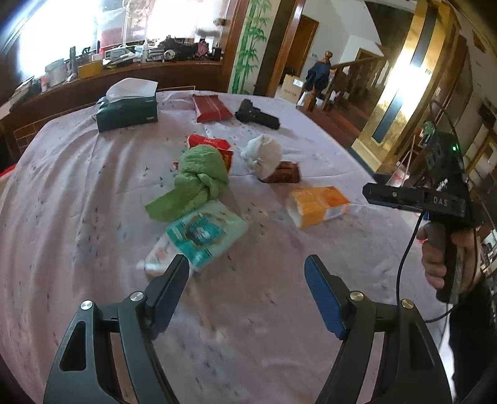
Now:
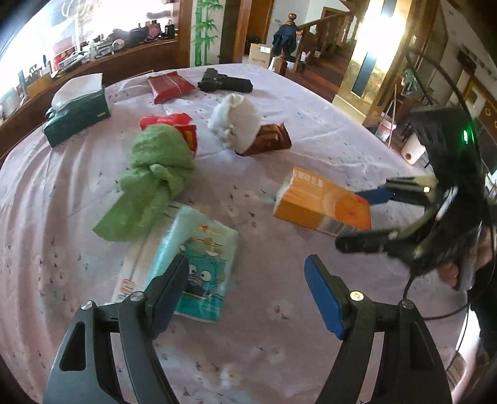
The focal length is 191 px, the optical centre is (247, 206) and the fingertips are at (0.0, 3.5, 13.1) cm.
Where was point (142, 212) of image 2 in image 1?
[186, 203]
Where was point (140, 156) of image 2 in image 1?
[192, 165]
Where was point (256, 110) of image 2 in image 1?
[279, 149]
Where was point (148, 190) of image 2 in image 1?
[194, 190]
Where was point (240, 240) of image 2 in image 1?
[250, 241]
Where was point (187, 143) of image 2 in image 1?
[225, 163]
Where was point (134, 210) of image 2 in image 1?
[180, 201]
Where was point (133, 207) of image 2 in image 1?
[180, 199]
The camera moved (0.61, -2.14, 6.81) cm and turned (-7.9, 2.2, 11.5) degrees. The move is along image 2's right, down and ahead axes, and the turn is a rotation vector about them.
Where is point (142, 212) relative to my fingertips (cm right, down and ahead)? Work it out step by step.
Match in image 1: (186, 203)
Lens distortion: too large to triangulate
Estimated depth: about 13.7 cm
Right of the camera: about -8.4 cm
Down from the camera: about 0.5 cm
Offset = (right, down, depth) - fingertips = (-8.4, 0.5, 13.7) - (0.0, 3.5, 13.1) = (-8.4, -3.0, 0.6) cm
Between the fingers? no
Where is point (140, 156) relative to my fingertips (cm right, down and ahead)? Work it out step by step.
Match in image 1: (192, 165)
Lens distortion: too large to triangulate
Estimated depth: about 14.1 cm
Right of the camera: about -9.1 cm
Down from the camera: about -4.2 cm
Offset = (right, down, depth) - fingertips = (-9.1, -4.2, 14.1) - (0.0, 3.5, 13.1) = (-9.1, -7.7, 1.0) cm
Between the fingers? no
